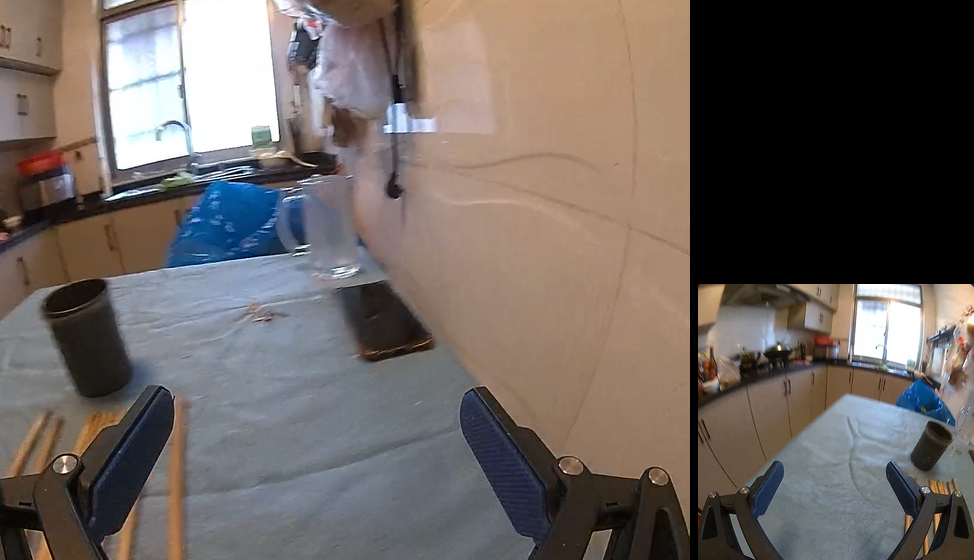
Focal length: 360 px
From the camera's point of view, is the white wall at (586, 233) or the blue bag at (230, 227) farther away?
The blue bag.
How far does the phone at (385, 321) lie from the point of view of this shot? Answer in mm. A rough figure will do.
About 400 mm.
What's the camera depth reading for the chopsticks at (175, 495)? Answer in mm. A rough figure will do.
About 192 mm.
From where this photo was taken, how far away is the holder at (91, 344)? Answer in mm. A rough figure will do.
About 266 mm.
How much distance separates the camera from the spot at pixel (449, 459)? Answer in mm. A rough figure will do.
About 222 mm.
